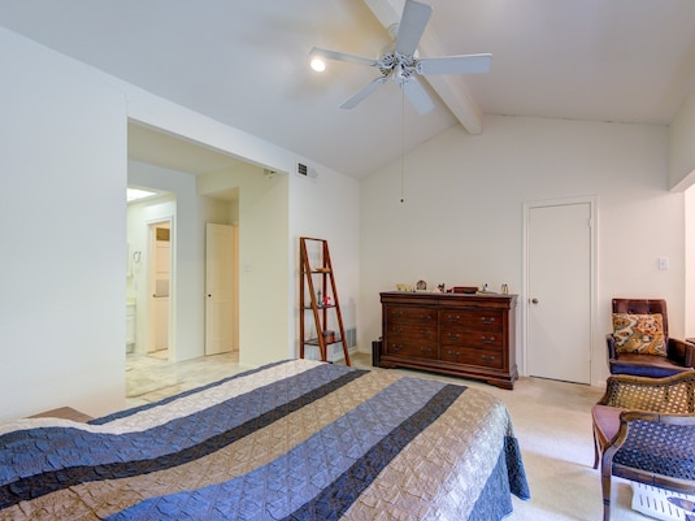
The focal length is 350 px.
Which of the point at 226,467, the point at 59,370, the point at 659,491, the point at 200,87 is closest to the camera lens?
the point at 226,467

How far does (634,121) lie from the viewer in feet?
10.9

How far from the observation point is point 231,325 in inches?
219

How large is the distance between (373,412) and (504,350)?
98.8 inches

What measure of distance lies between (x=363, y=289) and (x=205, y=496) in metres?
4.39

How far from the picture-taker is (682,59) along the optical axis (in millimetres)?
2274

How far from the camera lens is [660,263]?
10.7 feet

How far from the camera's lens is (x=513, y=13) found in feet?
7.56

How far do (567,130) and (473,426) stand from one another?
3707mm

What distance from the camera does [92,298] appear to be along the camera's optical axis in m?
2.52

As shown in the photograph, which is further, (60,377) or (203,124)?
(203,124)

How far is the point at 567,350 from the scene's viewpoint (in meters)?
3.70

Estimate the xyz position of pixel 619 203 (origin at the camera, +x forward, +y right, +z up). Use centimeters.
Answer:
(346, 284, 60)

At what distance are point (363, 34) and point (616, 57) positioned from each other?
74.8 inches

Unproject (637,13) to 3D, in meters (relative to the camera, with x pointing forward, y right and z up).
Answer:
(2.02, 1.76, 1.49)

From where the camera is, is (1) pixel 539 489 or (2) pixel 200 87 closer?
(1) pixel 539 489

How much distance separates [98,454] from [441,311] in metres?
3.41

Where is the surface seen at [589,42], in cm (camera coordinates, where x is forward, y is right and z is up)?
(238, 172, 154)

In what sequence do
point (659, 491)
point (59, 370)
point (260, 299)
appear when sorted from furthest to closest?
point (260, 299) → point (59, 370) → point (659, 491)

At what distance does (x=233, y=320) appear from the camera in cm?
561

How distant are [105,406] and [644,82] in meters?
4.79

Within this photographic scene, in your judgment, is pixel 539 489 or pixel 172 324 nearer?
pixel 539 489

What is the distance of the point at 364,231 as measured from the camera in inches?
209
